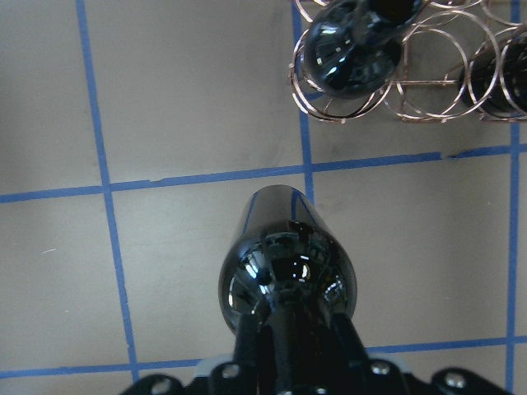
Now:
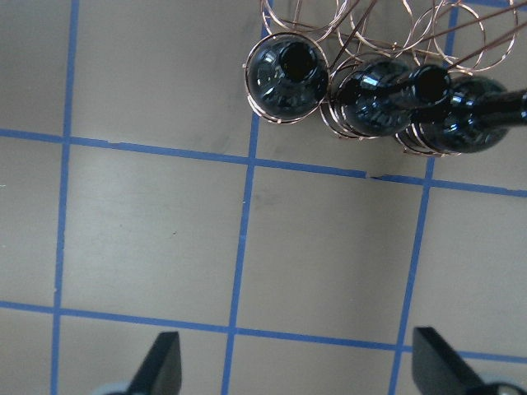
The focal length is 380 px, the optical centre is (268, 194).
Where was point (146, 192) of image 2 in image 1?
[201, 225]
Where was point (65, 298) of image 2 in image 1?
[140, 352]
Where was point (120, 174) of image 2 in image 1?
[170, 212]
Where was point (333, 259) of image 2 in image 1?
[420, 257]
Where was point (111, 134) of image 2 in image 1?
[151, 171]
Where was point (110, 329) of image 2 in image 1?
[194, 375]
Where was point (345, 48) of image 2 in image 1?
hidden
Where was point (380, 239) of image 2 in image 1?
[469, 225]
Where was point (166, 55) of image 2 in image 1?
[192, 73]
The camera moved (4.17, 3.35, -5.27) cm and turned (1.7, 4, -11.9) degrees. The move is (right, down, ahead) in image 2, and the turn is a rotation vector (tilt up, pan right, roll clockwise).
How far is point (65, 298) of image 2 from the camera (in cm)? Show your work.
Same point in image 1: (140, 352)
Lens distortion: small
With the camera's turn undone = (140, 352) rotated by (-1.7, -4, 11.9) degrees = (75, 336)
Parallax in y = 336 − 298 = 38 px
Pixels from centre = 336 − 194 = 142 px
Depth = (focal length × move down − pixels from centre × move ahead) / parallax = (380 × 3.35 − 142 × (-5.27)) / 38 = (1273 − (-748.34)) / 38 = 2021.34 / 38 = 53.2 cm
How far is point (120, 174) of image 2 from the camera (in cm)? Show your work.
Same point in image 1: (170, 212)
Lens distortion: small
With the camera's turn undone = (170, 212) rotated by (-1.7, -4, 11.9) degrees = (138, 200)
Parallax in y = 200 − 174 = 26 px
Pixels from centre = 200 − 194 = 6 px
Depth = (focal length × move down − pixels from centre × move ahead) / parallax = (380 × 3.35 − 6 × (-5.27)) / 26 = (1273 − (-31.62)) / 26 = 1304.62 / 26 = 50.2 cm
